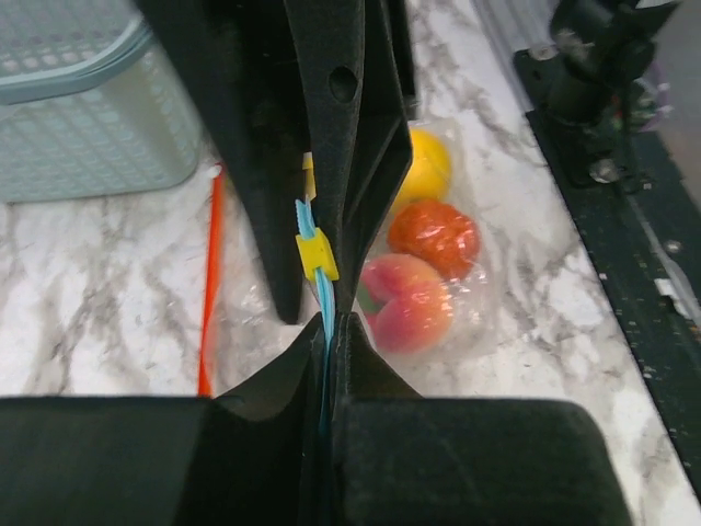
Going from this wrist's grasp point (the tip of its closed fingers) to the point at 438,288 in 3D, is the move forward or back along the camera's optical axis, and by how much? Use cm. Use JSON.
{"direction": "forward", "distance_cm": 18.1}

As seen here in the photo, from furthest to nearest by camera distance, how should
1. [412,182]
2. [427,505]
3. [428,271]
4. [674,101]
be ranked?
[674,101], [412,182], [428,271], [427,505]

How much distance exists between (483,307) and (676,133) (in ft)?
0.994

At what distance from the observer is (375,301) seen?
0.334 meters

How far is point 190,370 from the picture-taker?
37.7 cm

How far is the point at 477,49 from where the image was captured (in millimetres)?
532

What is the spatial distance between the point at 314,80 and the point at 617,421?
367mm

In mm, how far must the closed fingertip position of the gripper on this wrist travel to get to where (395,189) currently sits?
58

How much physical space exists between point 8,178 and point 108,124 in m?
0.142

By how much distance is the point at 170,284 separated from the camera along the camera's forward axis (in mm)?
413

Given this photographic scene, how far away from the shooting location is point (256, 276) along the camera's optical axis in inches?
16.23

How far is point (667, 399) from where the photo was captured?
350 millimetres

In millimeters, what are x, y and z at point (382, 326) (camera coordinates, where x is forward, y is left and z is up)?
(329, -22, -44)

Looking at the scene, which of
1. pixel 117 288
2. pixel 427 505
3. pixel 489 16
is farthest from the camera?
pixel 489 16

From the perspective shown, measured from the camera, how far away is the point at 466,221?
35.4 cm

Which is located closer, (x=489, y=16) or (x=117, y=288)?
(x=117, y=288)

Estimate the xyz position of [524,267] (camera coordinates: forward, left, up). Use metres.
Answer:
(0.405, -0.160, 0.001)

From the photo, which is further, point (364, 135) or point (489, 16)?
point (489, 16)

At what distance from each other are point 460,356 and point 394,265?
0.107 metres

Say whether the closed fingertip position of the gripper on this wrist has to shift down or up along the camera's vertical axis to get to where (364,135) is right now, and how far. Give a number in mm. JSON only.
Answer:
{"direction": "up", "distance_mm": 62}

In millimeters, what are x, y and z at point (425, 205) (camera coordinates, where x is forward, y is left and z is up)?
(360, -59, 53)

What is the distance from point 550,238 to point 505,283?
0.069m

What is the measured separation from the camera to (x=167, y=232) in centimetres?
43.8

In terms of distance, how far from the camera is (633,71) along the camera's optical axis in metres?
0.371

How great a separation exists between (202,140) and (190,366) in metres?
0.256

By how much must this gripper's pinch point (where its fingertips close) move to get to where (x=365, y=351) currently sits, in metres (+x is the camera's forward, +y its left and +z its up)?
(-0.045, -0.010, -0.002)

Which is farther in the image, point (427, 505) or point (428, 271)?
point (428, 271)
